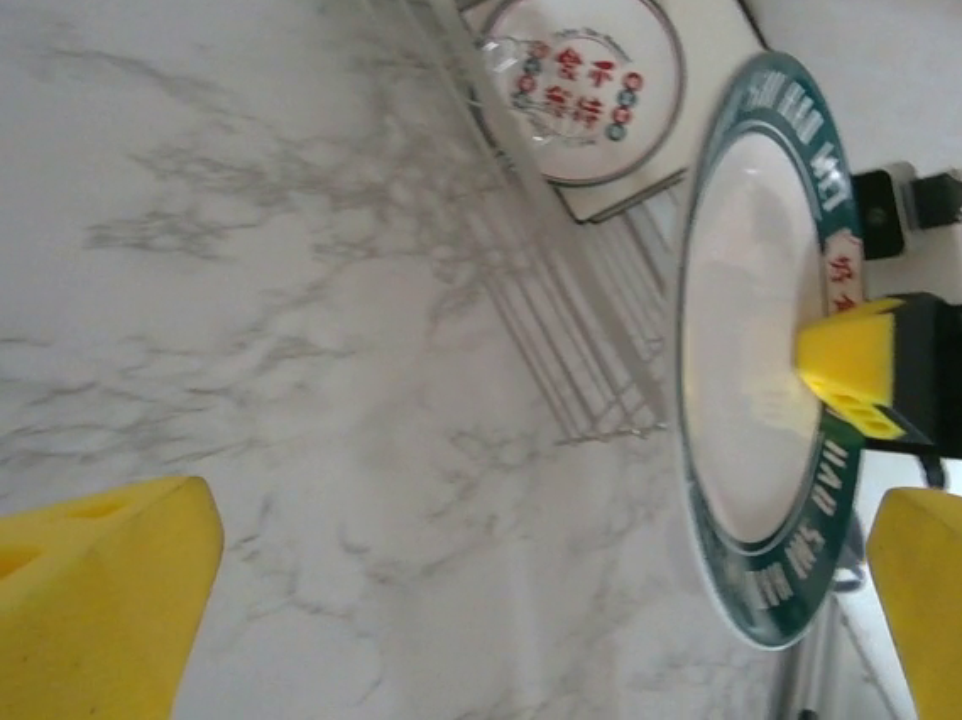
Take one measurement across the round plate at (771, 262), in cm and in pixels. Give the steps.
Real span: about 16.8 cm
Opposite edges: (764, 646), (771, 53)
Span in pixels = sqrt((771 - 764)^2 + (646 - 53)^2) = 593 px
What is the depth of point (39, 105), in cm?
29.1
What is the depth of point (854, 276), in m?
0.274
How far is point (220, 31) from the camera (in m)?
0.392
